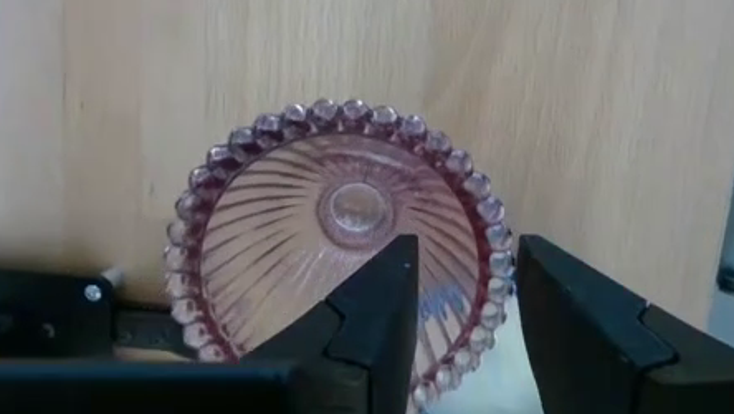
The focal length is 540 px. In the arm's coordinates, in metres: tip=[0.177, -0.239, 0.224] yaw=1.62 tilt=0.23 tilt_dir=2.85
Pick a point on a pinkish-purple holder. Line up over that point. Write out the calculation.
Pinkish-purple holder: pixel (354, 207)
Where the gripper would land: (457, 242)
Offset right in the image ≈ -0.023 m
Offset up in the image ≈ 0.007 m
Image right, in the arm's axes = (cos(yaw), sin(yaw)) = (cos(1.62), sin(1.62)) = (-0.049, 0.999)
Image up, in the arm's axes = (-sin(yaw), cos(yaw)) = (-0.999, -0.049)
Move = offset right × image right + offset up × image up = -0.023 × (-0.049, 0.999) + 0.007 × (-0.999, -0.049) = (-0.006, -0.023) m
New position = tip + move = (0.177, -0.239) + (-0.006, -0.023) = (0.171, -0.262) m
Distance to move = √((-0.006)² + (-0.023)²) = 0.024 m
Lined up already (within 0.02 m)? 0.024 ≥ 0.02, so no
